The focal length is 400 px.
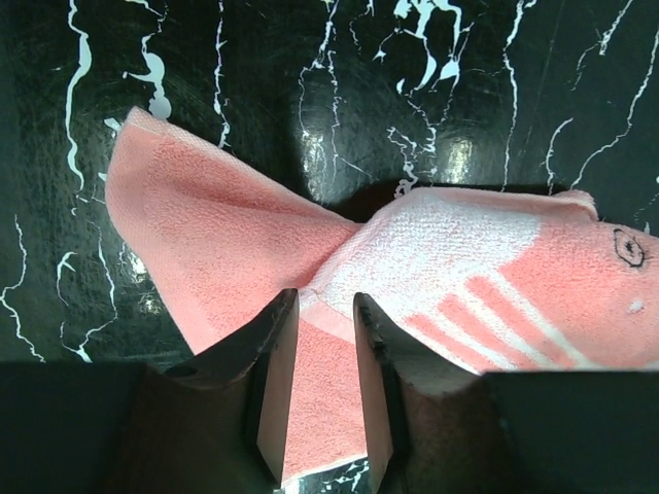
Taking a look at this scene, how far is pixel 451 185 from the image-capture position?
0.665ft

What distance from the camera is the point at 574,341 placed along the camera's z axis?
214 mm

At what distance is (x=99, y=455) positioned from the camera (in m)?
0.030

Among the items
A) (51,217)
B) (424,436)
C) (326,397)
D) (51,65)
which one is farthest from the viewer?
(326,397)

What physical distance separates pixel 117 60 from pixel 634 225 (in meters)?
0.281

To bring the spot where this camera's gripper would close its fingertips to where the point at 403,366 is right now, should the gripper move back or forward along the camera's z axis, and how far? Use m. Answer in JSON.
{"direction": "back", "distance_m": 0.070}

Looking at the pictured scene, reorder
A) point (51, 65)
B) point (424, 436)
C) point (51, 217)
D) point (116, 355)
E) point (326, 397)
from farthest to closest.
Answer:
point (326, 397)
point (116, 355)
point (51, 217)
point (51, 65)
point (424, 436)

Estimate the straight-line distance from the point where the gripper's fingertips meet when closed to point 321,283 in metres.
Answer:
0.034

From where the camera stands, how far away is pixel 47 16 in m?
0.146

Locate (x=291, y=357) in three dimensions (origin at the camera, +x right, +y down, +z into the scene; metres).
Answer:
(-0.012, 0.034, 0.126)

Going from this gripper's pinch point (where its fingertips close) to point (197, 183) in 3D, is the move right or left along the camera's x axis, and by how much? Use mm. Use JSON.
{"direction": "left", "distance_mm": 56}

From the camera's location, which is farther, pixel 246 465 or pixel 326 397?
pixel 326 397

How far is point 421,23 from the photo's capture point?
0.171 meters

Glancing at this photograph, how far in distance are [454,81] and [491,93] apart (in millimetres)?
20

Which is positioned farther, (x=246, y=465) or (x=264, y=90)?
(x=264, y=90)

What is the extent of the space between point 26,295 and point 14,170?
0.058 metres

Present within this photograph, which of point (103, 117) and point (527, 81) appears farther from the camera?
point (527, 81)

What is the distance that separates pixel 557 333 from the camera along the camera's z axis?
21.0cm

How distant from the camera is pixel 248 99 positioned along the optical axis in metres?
0.170

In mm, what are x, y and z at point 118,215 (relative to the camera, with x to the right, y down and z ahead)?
(-92, -15, 173)

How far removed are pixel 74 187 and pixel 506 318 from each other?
0.210 meters

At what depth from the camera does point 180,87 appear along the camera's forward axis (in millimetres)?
163

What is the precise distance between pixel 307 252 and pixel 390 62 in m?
0.092

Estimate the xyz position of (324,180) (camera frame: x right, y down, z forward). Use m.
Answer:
(-0.003, -0.033, 0.189)

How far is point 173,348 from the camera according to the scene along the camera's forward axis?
0.680 feet

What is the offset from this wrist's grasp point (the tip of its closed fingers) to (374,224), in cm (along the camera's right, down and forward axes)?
(2.1, -3.1, 2.7)
